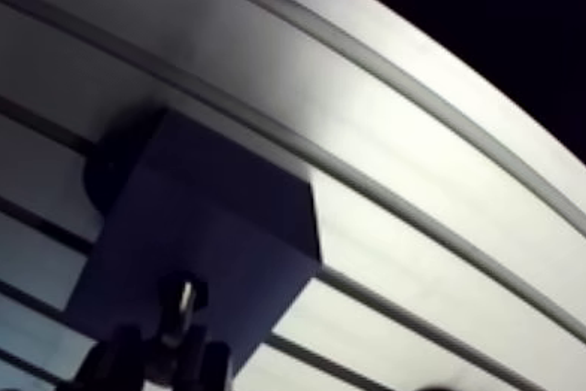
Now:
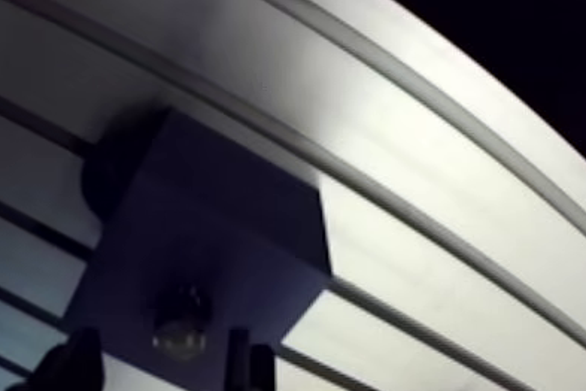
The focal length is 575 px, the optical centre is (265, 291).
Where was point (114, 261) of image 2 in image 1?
[113, 254]
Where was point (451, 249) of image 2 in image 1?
[439, 240]
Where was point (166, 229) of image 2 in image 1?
[162, 218]
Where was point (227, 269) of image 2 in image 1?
[220, 256]
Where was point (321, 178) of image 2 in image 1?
[312, 172]
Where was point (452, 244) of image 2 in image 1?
[440, 234]
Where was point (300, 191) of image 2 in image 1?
[292, 185]
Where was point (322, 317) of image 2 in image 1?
[312, 305]
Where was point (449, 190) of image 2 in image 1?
[435, 181]
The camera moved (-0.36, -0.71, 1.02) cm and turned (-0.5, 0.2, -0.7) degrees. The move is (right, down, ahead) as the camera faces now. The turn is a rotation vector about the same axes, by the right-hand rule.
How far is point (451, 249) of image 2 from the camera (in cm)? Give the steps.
In image 1: (439, 240)
Lens distortion: too large to triangulate
Depth by eye ≈ 27.4 cm
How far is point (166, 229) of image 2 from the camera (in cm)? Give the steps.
In image 1: (162, 218)
Lens distortion: small
Without the rotation = (162, 218) rotated by (0.5, -0.2, 0.7) degrees = (161, 212)
Disparity in y = 212 - 229 = -17 px
Pixels from centre = 212 - 291 = -79 px
Depth = (focal length × move down - pixels from centre × move ahead) / disparity = (575 × (-0.71) - (-79) × 1.02) / (-17) = (-408.25 - (-80.58)) / (-17) = -327.67 / (-17) = 19.3 cm
